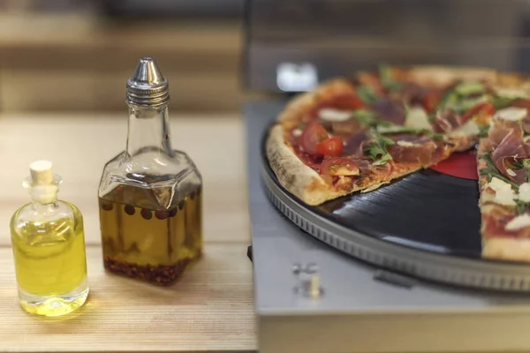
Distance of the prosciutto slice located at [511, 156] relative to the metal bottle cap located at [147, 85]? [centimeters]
Around 29 cm, point to point.
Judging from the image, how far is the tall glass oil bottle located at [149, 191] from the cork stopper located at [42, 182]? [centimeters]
9 cm
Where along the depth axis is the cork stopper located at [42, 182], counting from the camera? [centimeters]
Roughly 78 cm.
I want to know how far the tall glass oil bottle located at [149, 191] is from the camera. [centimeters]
It's 84 cm away.
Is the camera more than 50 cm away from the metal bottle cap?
Yes
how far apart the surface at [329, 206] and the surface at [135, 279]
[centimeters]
That's roughly 16 cm.
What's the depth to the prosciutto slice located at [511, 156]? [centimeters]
I'd say 89 cm.
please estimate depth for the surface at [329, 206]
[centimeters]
It's roughly 84 cm from the lens.
